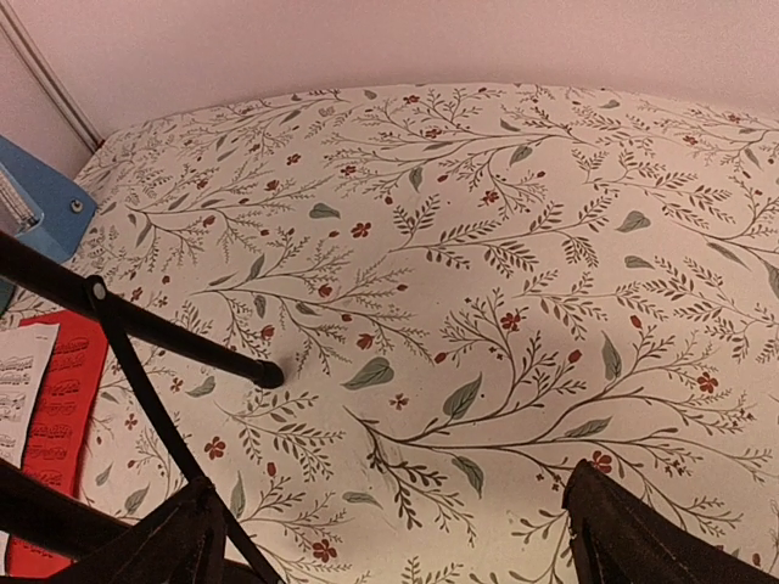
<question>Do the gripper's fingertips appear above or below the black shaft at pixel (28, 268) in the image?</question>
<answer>below</answer>
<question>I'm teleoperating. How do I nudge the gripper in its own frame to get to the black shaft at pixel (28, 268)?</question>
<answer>left: 4.9 inches, then up: 1.9 inches, then forward: 1.4 inches</answer>
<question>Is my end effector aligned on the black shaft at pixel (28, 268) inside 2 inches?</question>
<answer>no</answer>
